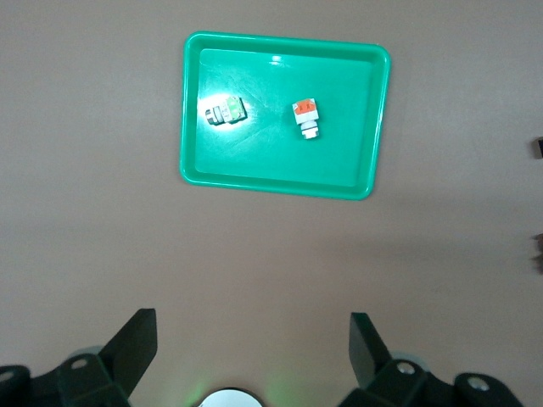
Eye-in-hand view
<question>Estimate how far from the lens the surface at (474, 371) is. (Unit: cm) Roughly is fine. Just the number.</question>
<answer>64</answer>
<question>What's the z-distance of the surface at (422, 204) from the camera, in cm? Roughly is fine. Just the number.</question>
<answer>59</answer>
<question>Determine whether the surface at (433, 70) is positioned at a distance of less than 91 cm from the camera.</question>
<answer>yes</answer>
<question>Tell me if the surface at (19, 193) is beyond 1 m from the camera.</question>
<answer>no</answer>
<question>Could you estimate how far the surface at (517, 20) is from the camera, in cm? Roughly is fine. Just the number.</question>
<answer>52</answer>
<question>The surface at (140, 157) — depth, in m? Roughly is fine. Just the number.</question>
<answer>0.60</answer>
